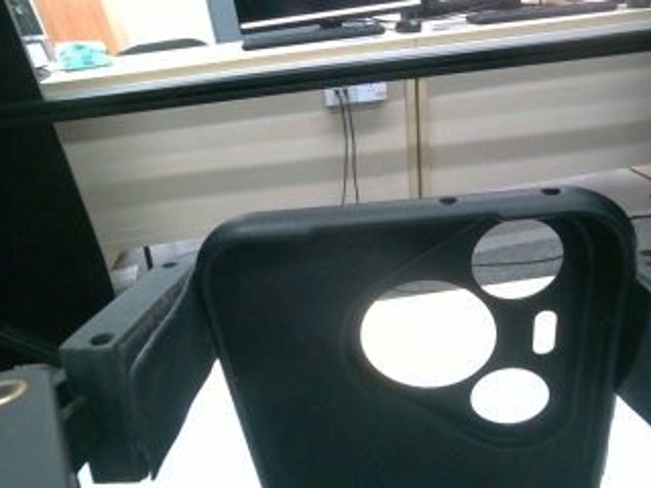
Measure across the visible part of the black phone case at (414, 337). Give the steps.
Real size: about 7.7 cm
Edge pixels: (215, 339), (619, 336)
Size in pixels = sqrt((619 - 215)^2 + (339 - 336)^2) = 404 px
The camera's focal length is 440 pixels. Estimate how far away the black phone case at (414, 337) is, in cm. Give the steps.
Distance from the camera = focal length * real size / size in pixels = 440 * 7.7 / 404 = 8.4 cm
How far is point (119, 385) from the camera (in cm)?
6.3
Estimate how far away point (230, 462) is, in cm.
22.7
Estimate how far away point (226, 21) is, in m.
3.50
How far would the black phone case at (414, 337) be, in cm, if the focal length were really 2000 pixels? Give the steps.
Distance from the camera = focal length * real size / size in pixels = 2000 * 7.7 / 404 = 38.1 cm
